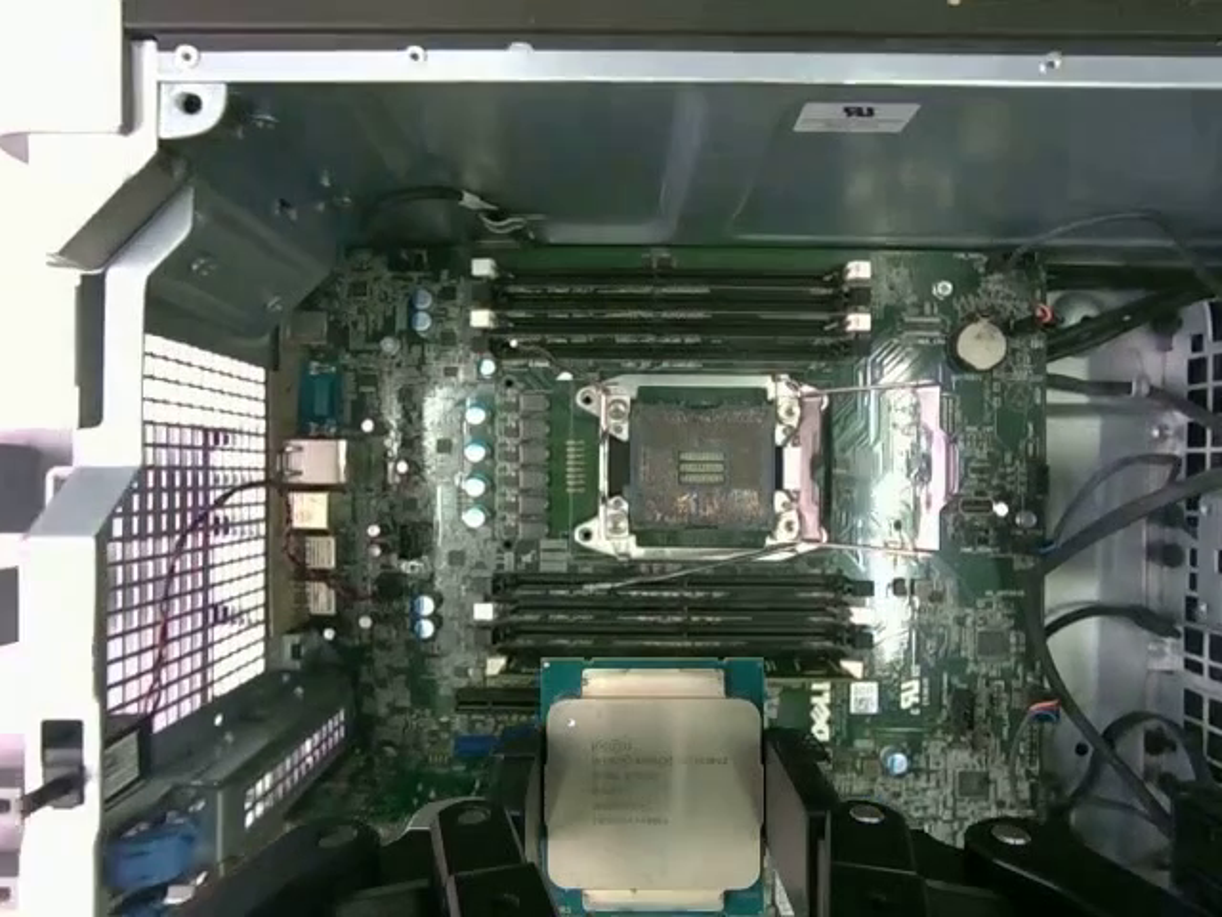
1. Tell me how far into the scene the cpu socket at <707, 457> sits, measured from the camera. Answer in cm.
31.0 cm.
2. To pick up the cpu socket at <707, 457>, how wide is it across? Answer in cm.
8.7 cm.
